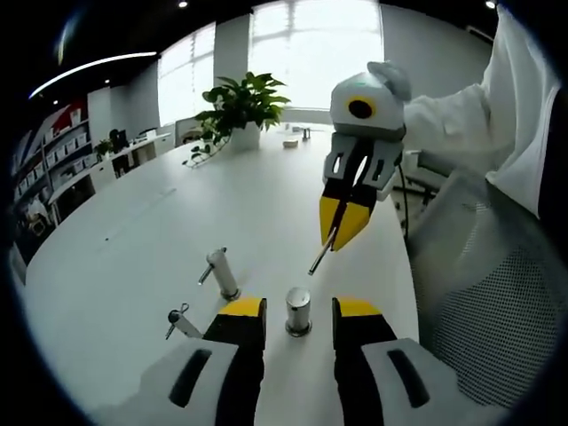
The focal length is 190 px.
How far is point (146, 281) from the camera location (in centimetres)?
20.0

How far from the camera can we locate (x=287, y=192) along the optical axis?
1.403ft

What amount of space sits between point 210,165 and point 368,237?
22.84 inches

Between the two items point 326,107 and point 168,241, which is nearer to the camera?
point 168,241

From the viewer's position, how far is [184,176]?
545 mm

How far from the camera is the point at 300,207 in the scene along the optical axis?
14.68 inches

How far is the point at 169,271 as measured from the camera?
22.3 centimetres

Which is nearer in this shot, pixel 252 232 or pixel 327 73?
pixel 252 232

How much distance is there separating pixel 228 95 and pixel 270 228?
0.677m

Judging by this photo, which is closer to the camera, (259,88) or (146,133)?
(259,88)

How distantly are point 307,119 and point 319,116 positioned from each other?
0.154m

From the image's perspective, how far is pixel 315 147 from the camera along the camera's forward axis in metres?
0.808

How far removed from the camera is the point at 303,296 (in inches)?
5.40

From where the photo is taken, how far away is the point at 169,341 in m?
0.138

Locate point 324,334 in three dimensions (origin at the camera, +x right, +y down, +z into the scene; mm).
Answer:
(29, 122, 166)

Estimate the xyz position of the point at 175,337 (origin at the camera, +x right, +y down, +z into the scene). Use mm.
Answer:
(-135, 135, 144)

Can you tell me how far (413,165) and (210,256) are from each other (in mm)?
1985
